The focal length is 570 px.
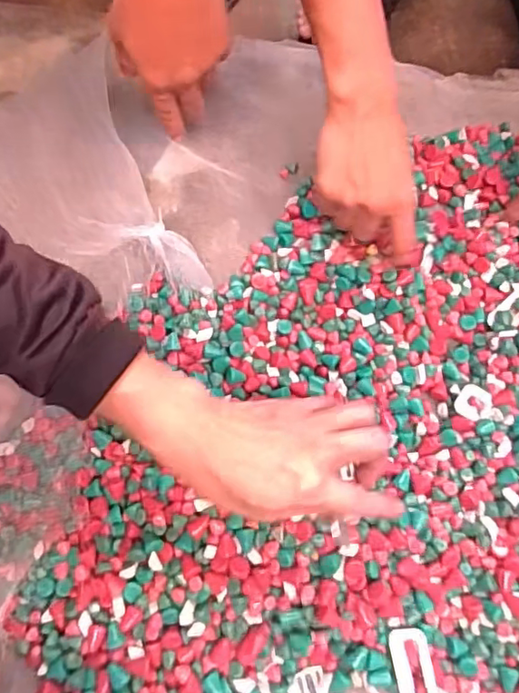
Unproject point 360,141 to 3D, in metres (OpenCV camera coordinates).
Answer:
(0.077, -0.159, 0.421)

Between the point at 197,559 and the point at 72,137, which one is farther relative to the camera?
the point at 72,137

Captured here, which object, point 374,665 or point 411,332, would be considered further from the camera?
point 411,332

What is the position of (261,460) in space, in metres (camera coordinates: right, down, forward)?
(0.001, 0.064, 0.339)

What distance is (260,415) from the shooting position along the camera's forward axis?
14.10 inches

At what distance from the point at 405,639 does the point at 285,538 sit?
11.0 cm

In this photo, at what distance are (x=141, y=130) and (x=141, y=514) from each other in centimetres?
36.3

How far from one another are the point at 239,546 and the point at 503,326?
0.935 ft

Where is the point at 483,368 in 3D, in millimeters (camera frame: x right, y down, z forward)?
(193, 15, 500)

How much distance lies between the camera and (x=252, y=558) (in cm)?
43.5

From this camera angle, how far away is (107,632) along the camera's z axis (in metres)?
0.437

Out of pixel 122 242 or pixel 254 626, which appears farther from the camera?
pixel 122 242

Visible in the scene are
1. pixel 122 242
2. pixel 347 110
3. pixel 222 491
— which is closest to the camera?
pixel 222 491

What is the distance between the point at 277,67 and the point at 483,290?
11.94 inches

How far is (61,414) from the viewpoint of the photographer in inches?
18.63

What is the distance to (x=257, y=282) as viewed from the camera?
50.8 cm

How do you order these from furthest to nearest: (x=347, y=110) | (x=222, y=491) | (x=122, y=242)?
(x=122, y=242)
(x=347, y=110)
(x=222, y=491)

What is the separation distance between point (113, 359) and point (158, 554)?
18.8 cm

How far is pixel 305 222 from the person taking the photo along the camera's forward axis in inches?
20.80

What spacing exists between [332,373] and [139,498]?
0.612 feet

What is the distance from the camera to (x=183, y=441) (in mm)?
334

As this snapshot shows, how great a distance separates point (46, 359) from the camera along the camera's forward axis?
31.3 centimetres

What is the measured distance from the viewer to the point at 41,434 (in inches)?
18.59
